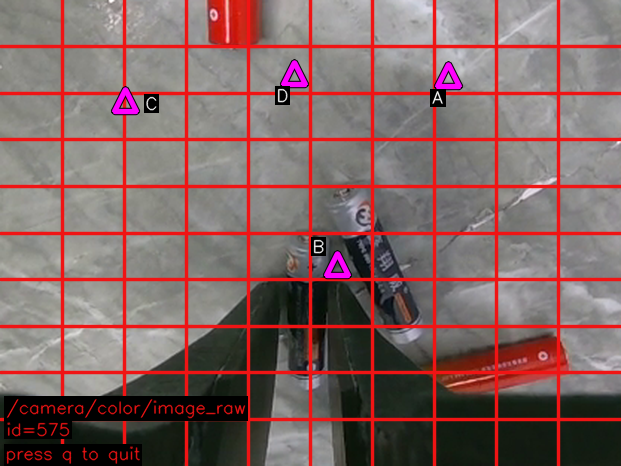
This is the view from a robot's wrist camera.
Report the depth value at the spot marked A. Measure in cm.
12.5 centimetres
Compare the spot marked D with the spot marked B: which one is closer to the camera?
the spot marked D
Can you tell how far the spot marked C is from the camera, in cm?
12.9 centimetres
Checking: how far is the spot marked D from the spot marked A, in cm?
3.3 centimetres
